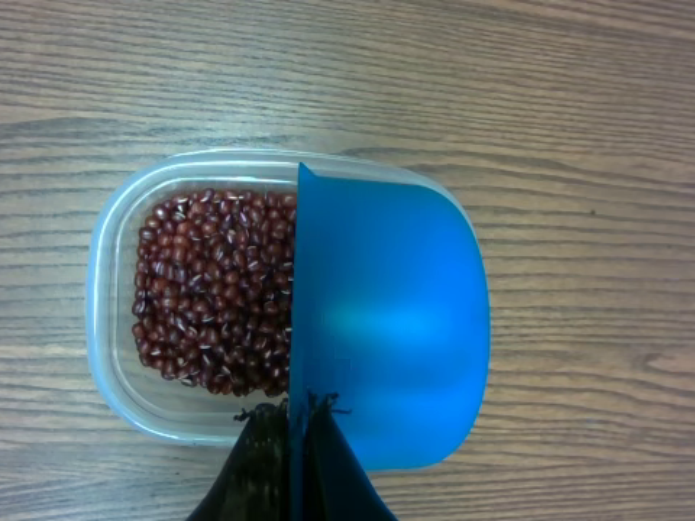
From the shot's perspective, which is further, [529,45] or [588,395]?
[588,395]

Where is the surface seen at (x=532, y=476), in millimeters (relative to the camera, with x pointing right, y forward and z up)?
(116, 307, -137)

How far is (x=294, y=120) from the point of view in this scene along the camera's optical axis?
25.5 cm

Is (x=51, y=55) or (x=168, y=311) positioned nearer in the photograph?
(x=168, y=311)

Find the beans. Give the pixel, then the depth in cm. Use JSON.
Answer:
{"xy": [215, 290], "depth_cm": 20.0}

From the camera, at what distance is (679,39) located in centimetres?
31.3

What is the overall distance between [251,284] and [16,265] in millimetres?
127

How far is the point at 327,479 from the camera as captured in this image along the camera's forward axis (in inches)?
2.52

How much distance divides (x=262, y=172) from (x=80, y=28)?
13.5 cm

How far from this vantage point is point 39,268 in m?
0.226

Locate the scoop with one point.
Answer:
(388, 333)

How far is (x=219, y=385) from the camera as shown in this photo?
0.206 meters

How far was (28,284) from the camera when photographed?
225mm

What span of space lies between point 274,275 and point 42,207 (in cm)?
12.8

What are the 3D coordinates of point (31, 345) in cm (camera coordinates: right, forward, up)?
(-16.3, 22.7, -4.4)

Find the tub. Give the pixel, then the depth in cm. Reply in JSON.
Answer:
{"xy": [113, 310], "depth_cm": 17.8}

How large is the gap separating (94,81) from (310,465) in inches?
9.20

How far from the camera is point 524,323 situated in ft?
0.978

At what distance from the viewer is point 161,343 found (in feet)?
0.664

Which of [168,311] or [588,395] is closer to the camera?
[168,311]
